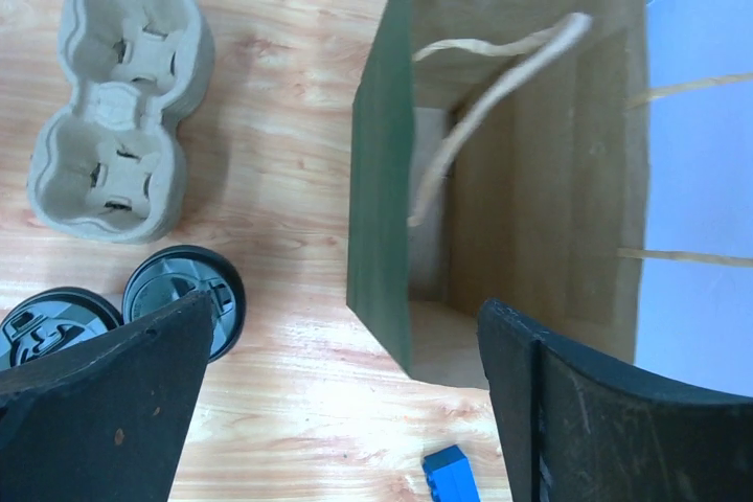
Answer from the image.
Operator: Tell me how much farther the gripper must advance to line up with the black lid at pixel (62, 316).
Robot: Still 8.0 centimeters.
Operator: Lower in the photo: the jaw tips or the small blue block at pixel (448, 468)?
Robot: In the photo, the small blue block at pixel (448, 468) appears lower than the jaw tips.
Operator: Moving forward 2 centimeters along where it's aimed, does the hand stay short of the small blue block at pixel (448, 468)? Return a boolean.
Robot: true
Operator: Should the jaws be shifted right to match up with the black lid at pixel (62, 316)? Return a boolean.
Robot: false
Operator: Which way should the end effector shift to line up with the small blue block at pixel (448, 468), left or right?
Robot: Easy: right.
